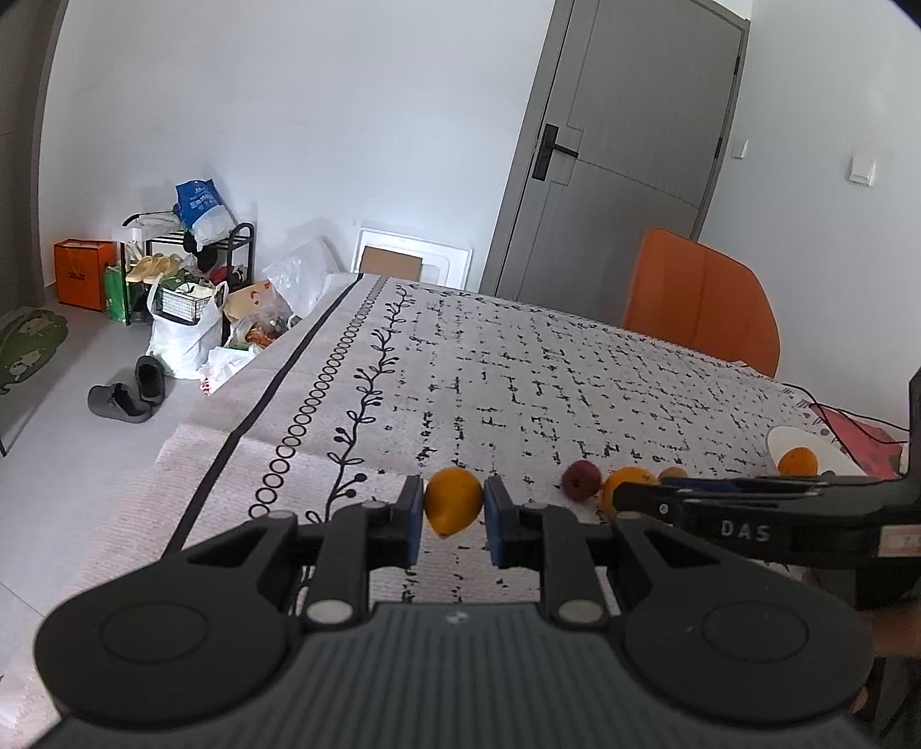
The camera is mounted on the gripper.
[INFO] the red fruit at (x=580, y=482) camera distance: 24.2 centimeters
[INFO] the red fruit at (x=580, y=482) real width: 2.5 centimeters
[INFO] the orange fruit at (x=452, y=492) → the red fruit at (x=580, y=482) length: 13.2 centimeters
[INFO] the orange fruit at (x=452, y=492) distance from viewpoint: 13.5 centimeters
